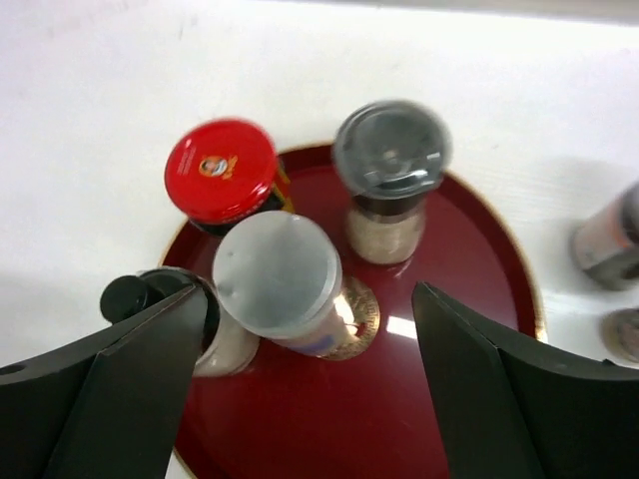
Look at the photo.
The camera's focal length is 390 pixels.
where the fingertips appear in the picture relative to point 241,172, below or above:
below
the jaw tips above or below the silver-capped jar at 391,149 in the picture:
below
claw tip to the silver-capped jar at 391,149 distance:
0.105 metres
